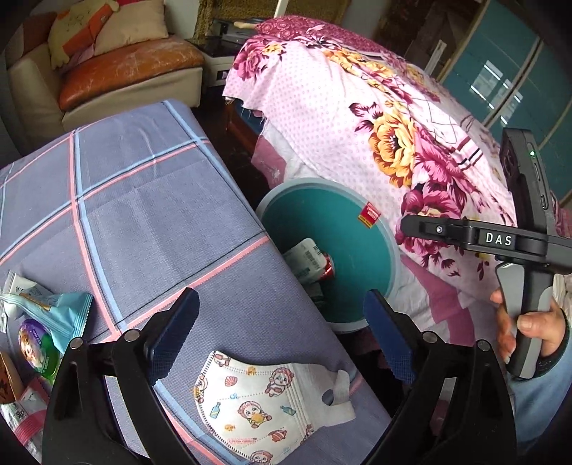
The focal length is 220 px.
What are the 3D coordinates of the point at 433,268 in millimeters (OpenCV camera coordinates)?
(249, 58, 287)

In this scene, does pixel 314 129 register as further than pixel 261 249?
Yes

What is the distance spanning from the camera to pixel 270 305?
0.576ft

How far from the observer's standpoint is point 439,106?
53.9 centimetres

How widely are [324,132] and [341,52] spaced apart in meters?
0.252

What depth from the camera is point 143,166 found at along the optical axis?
0.682 ft

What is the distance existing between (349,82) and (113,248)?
45.3 centimetres

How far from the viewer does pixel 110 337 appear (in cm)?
12.5

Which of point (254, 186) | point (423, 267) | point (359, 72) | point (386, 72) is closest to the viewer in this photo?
point (423, 267)

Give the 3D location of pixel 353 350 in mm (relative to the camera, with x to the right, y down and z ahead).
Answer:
(182, 290, 464)

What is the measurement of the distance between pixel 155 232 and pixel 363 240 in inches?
13.04

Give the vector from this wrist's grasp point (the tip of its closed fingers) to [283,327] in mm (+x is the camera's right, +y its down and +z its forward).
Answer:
(4, 43, 38)

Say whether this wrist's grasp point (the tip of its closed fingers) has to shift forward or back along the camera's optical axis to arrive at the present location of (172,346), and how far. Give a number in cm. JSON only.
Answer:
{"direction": "back", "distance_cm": 5.6}

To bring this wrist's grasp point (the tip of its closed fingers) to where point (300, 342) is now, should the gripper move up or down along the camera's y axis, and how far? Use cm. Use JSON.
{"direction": "down", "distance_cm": 5.7}

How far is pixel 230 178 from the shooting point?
229 millimetres

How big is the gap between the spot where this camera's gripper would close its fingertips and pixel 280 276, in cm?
6.0

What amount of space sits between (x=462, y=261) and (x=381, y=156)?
0.214 metres

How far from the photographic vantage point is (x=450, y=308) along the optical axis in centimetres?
27.0

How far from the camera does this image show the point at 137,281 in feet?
0.504

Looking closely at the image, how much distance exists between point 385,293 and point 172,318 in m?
0.291

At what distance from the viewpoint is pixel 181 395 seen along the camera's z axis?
120 mm

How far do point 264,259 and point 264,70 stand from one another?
0.431m

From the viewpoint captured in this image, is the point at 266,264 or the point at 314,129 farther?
the point at 314,129

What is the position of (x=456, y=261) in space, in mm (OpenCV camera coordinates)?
(276, 44, 258)

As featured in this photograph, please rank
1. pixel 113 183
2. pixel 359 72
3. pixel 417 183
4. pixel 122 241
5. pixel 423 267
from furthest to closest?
pixel 359 72 → pixel 423 267 → pixel 417 183 → pixel 113 183 → pixel 122 241

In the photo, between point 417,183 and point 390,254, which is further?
point 390,254

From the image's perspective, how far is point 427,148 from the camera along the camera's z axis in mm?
276
